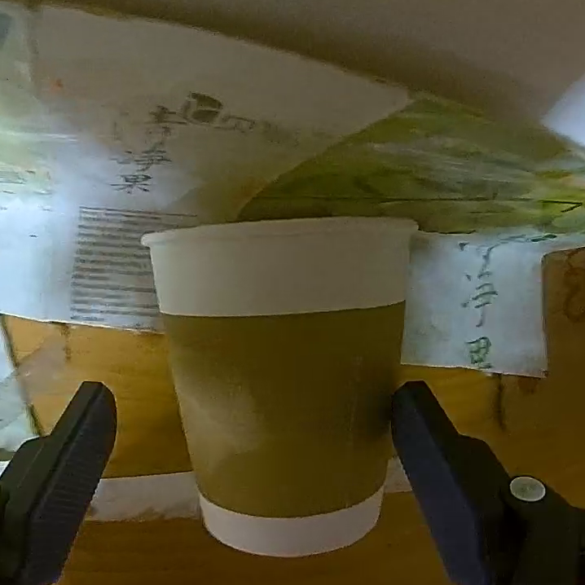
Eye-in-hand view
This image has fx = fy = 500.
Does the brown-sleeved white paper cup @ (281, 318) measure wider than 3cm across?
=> yes
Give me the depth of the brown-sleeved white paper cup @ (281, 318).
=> I'd estimate 105mm.
